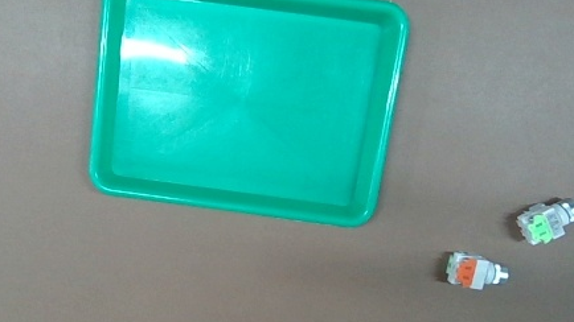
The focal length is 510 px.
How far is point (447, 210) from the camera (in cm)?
61.8
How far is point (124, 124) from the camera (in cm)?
61.0
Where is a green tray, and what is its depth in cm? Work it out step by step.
Position in the image: (247, 96)
Edge pixels: (98, 80), (392, 116)
Span in the image = sqrt((392 - 98)^2 + (116 - 80)^2) = 296 px
True span ≈ 33.4 cm
Distance from the camera = focal length * true span / span in the image = 510 * 33.4 / 296 = 57.5 cm
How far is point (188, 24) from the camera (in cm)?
58.4
